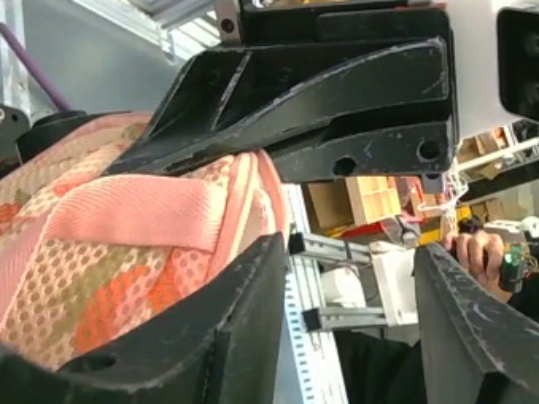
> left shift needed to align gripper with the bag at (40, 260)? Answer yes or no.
Yes
